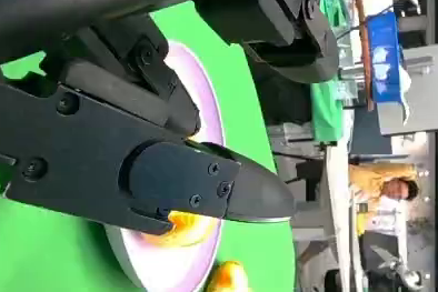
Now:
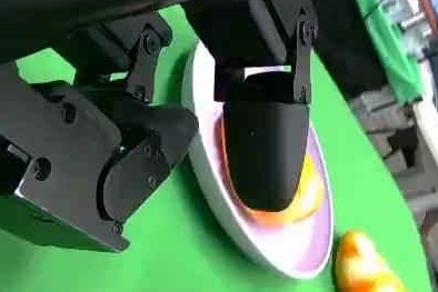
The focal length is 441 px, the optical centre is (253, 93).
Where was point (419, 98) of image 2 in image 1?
[334, 142]
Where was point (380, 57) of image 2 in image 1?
[312, 95]
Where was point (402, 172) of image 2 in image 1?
[300, 203]
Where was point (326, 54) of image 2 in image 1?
[262, 78]
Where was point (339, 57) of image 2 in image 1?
[275, 82]
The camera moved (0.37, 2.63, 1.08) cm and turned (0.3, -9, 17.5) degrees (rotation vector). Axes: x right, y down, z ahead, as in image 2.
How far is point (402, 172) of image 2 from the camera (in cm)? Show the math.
Same point in image 1: (300, 203)
Lens distortion: small
With the camera's turn undone = (300, 203) rotated by (-0.3, 9, -17.5) degrees = (404, 179)
Shift in y = 179 − 172 = 7 px, too small to triangulate
Depth by eye ≈ 138.4 cm
